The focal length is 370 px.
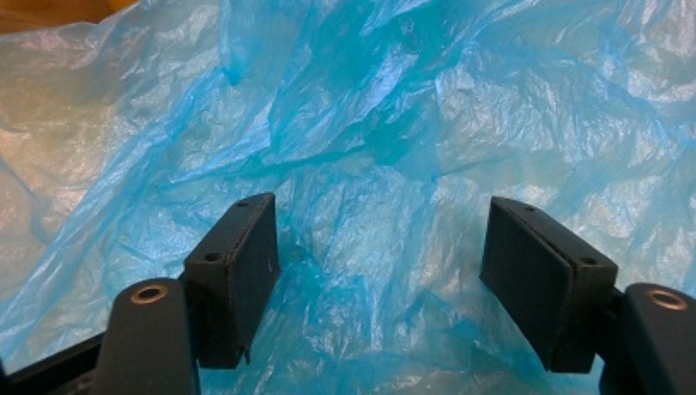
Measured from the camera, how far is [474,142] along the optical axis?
11.6 centimetres

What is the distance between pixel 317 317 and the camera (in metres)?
0.101

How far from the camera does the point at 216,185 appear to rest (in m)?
0.106

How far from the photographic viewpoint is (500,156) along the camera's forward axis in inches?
4.63

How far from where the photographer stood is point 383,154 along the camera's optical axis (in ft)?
0.370

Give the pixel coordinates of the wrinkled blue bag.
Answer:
(399,120)

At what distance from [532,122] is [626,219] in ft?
0.136

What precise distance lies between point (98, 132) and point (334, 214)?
71 millimetres

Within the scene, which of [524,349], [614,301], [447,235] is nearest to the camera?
[614,301]

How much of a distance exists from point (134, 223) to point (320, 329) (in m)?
0.060

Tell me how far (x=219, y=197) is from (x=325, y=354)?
0.052m

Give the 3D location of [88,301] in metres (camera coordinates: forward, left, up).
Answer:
(0.101, 0.071, -0.029)

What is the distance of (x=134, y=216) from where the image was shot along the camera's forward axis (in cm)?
10.4

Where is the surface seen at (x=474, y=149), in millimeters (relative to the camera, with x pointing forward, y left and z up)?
(117, -40, 15)

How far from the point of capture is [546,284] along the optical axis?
0.067 metres

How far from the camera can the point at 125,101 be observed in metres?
0.106

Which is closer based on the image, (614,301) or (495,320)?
(614,301)
